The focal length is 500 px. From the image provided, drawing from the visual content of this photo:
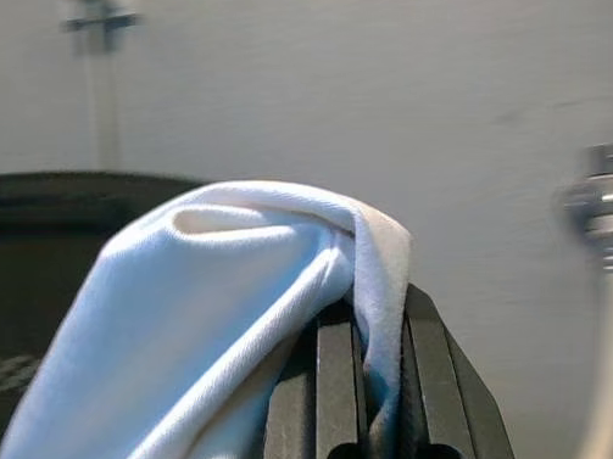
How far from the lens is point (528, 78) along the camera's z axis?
466 millimetres

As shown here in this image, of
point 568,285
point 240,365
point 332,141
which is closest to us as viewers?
point 240,365

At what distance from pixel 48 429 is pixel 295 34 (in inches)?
19.84

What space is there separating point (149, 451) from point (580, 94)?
1.618 feet

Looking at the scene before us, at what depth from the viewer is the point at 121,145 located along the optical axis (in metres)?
0.550

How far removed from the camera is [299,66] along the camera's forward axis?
52.2 centimetres

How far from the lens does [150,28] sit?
1.826 ft

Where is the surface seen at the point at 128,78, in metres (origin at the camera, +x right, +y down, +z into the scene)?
(-0.201, -0.171, 0.557)

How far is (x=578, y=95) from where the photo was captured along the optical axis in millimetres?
453

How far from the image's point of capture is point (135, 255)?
82mm

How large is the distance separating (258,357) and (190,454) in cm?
1.9

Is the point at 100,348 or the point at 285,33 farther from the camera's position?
the point at 285,33

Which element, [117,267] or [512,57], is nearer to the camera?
[117,267]

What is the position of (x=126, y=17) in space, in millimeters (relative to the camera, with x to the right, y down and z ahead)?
(-205, -242, 561)

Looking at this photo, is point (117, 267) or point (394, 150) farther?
point (394, 150)

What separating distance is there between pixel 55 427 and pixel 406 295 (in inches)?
2.62

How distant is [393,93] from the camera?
1.637 feet

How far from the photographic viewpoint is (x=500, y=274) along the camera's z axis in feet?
1.447

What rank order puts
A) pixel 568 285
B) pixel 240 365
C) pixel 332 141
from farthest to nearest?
pixel 332 141
pixel 568 285
pixel 240 365

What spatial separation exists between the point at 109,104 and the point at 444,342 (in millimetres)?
562

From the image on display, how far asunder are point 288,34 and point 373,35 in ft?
0.302

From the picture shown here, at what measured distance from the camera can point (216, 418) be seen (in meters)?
0.079

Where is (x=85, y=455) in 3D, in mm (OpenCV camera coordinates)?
(-40, 41, 89)
